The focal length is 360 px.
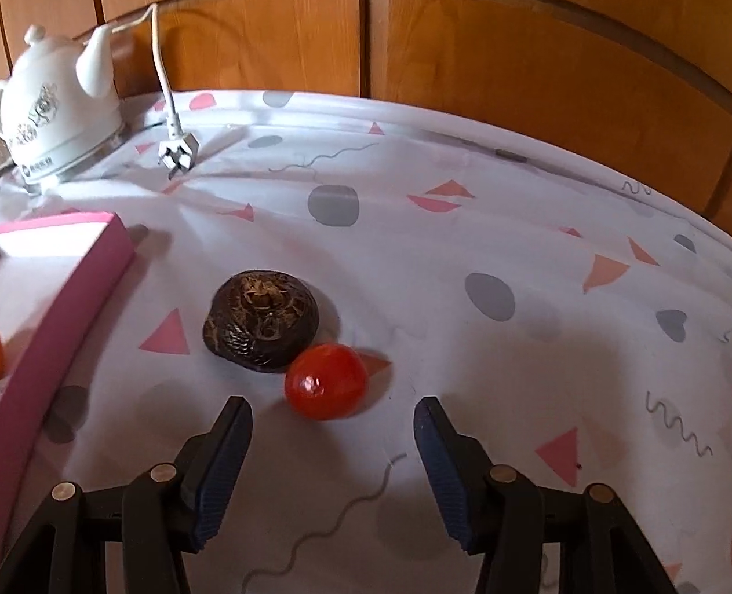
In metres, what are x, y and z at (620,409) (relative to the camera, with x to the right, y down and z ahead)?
(0.126, 0.053, 0.135)

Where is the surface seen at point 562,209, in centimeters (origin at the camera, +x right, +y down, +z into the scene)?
(14.5, -6.4, 22.8)

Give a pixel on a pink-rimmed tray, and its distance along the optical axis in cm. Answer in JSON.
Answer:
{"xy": [50, 333], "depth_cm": 10.9}

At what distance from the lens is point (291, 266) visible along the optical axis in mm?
177

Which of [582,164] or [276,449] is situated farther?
[582,164]

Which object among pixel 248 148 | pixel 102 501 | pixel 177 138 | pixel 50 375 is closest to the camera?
pixel 102 501

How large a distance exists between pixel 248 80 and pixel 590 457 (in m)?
0.417

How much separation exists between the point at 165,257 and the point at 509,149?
27.7cm

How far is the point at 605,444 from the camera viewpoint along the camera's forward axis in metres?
0.124

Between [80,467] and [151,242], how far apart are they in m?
0.134

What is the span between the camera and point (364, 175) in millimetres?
233

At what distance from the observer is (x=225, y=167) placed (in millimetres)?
248

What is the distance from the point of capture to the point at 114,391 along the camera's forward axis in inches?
4.74

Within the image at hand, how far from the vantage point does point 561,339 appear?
0.159 metres

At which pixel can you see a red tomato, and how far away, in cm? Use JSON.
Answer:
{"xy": [327, 380], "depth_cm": 12.0}

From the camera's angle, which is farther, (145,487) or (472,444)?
(472,444)

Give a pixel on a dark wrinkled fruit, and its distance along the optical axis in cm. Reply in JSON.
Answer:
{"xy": [262, 327], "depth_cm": 13.1}

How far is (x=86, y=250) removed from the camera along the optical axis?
13.5 cm

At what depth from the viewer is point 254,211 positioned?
0.648 ft

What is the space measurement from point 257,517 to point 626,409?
171mm
